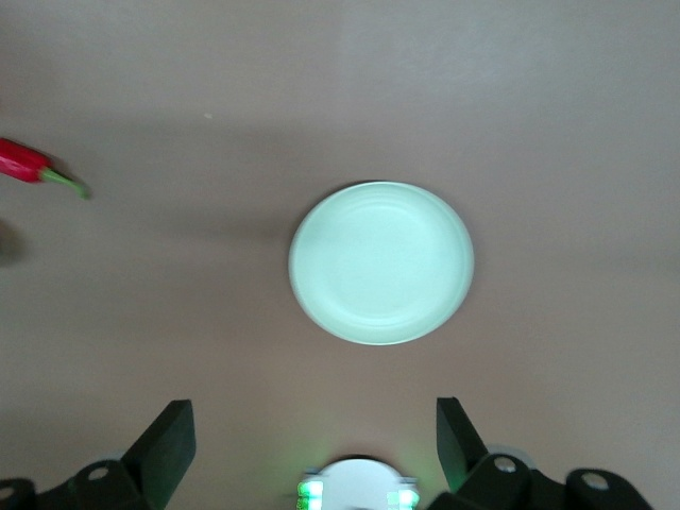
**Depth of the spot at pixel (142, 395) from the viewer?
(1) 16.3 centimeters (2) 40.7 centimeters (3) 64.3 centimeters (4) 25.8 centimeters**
(3)

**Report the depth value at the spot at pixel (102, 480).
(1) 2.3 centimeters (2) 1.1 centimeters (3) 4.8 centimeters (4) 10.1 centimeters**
(4)

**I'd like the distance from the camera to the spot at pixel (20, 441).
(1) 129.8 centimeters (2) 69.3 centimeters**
(2)

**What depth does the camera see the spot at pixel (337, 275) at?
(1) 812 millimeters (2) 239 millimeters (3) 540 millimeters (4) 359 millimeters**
(3)

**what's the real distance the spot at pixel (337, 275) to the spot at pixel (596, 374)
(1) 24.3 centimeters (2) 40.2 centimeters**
(2)

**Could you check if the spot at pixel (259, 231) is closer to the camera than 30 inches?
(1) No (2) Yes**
(2)

